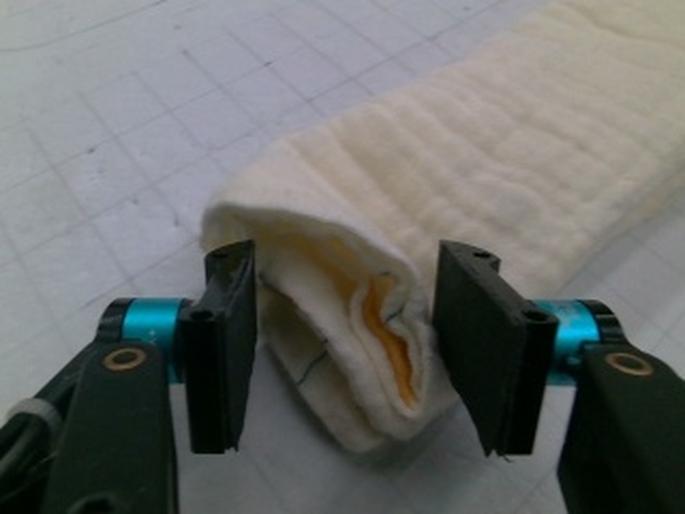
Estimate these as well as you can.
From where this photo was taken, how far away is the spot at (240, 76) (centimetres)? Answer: 16.1
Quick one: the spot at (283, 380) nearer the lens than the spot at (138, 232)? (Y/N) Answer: Y.
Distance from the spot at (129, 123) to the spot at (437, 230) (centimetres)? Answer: 10.6
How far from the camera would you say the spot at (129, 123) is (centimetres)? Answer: 14.4
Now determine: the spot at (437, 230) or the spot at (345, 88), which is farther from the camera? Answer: spot at (345, 88)
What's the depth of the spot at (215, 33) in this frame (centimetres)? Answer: 17.2
